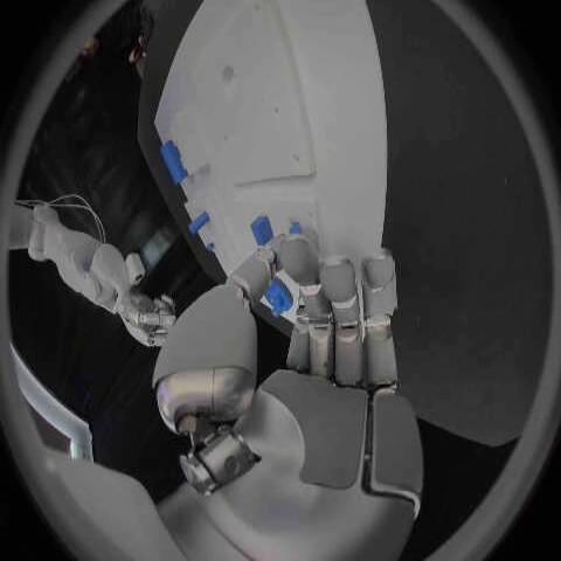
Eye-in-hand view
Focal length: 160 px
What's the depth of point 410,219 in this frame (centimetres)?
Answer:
8.2 centimetres.
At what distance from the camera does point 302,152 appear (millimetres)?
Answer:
I'd estimate 94 millimetres.
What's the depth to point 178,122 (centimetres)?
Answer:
The depth is 14.4 centimetres.
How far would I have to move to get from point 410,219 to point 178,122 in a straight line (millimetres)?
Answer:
I get 267 millimetres.
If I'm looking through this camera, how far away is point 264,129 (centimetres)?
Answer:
Estimated at 9.9 centimetres.
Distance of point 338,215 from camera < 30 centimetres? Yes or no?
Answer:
yes
